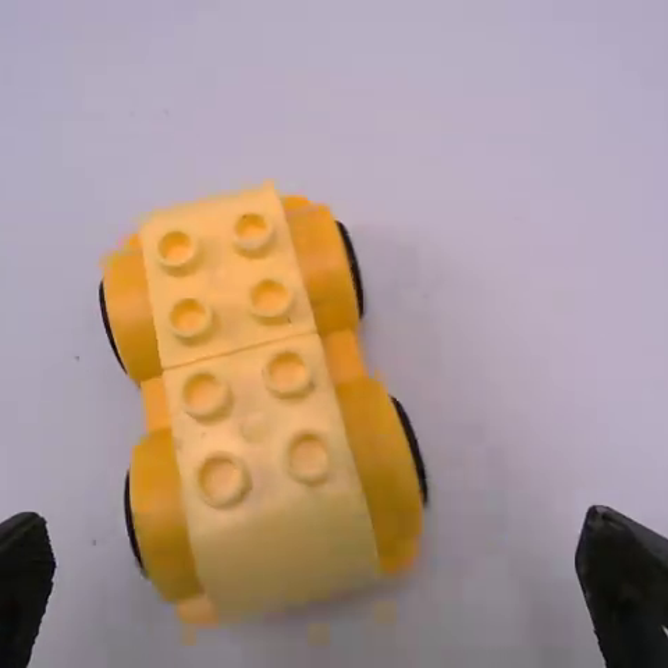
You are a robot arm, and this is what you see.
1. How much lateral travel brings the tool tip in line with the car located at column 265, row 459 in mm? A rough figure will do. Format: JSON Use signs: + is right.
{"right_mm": -9}
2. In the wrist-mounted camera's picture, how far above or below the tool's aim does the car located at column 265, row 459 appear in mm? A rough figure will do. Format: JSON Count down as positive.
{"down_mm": -11}
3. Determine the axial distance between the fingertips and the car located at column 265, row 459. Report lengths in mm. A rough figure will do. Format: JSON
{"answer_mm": 8}
